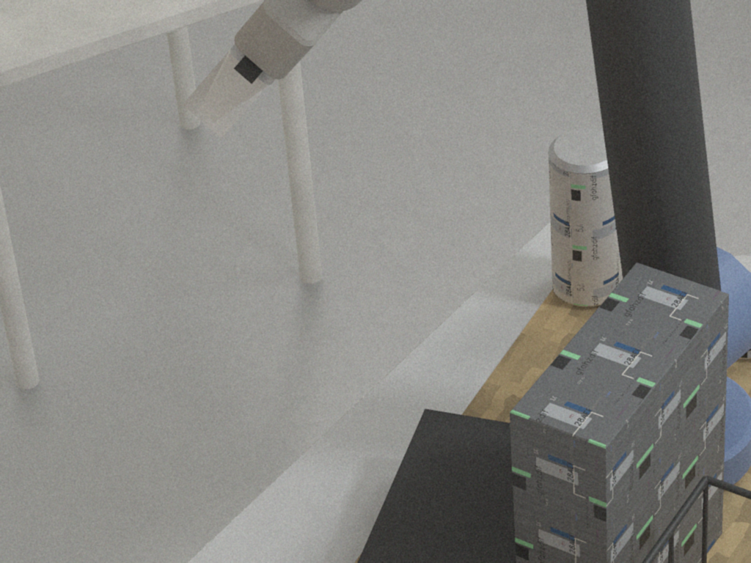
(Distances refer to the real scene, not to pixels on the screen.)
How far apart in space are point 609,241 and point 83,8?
114.3 centimetres

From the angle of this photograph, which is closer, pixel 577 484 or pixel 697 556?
pixel 577 484

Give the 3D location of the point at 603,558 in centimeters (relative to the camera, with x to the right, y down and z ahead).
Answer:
(13.9, 16.9, 156.4)

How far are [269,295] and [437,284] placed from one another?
20.9 cm

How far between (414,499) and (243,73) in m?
0.333

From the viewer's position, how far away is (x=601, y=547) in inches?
61.36

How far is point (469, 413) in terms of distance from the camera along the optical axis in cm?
184.6

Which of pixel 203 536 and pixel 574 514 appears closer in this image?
pixel 574 514

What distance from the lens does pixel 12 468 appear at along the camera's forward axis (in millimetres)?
2980

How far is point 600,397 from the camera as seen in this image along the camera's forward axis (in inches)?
60.45

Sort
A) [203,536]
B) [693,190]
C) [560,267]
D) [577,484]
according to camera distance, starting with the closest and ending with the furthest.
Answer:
[577,484]
[693,190]
[560,267]
[203,536]

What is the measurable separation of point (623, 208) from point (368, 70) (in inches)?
75.45

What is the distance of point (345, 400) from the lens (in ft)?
9.945

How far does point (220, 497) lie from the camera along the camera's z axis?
292.0 centimetres

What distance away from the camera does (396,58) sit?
356.7cm

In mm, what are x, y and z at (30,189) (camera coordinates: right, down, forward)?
(-456, -122, 3390)

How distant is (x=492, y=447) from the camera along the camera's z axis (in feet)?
5.726
